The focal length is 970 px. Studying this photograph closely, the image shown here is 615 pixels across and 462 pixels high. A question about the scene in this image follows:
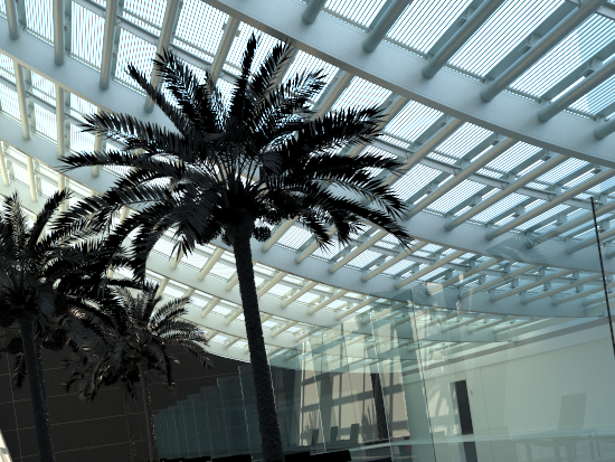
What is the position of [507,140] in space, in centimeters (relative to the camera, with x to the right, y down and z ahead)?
(322, -142, 1633)

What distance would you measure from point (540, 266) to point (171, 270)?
24.5m

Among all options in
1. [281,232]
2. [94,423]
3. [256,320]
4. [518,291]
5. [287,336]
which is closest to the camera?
[518,291]

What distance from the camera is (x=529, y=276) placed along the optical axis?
8.44 metres

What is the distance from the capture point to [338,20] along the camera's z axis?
48.7 ft

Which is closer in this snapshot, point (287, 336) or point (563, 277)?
point (563, 277)

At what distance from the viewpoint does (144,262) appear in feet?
42.5

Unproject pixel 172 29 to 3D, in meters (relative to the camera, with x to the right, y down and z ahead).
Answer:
(-2.19, -3.20, 16.68)

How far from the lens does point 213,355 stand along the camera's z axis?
44340mm

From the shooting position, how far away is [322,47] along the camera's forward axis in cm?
1471

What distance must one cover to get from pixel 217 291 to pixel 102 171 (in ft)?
24.6

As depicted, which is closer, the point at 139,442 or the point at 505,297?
the point at 505,297

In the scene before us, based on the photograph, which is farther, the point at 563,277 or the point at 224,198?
the point at 224,198

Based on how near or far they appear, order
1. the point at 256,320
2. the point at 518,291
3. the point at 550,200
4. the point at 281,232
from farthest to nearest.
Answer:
the point at 281,232 → the point at 550,200 → the point at 256,320 → the point at 518,291

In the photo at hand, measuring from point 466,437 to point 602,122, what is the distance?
7.42 meters

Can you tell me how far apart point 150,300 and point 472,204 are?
15201 mm

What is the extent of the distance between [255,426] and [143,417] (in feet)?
82.9

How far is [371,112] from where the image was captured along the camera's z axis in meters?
14.2

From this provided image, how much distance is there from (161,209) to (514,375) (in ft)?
23.5

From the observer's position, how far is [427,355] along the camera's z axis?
35.4 feet

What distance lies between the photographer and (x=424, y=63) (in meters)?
15.0

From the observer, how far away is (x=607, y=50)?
1383cm

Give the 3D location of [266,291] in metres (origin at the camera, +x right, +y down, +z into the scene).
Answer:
(-1.28, 1.90, 30.82)
